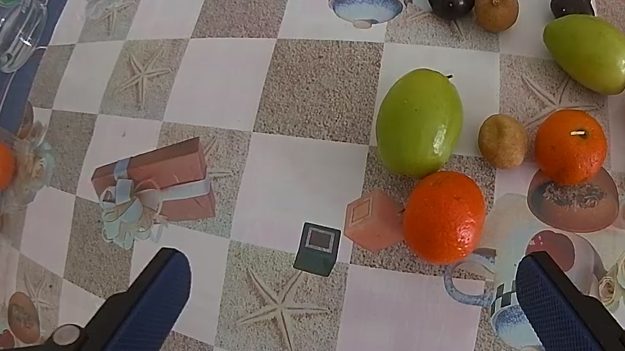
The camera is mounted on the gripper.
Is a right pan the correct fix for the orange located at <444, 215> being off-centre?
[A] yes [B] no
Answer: A
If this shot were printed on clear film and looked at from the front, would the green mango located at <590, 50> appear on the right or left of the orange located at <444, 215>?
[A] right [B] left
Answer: A
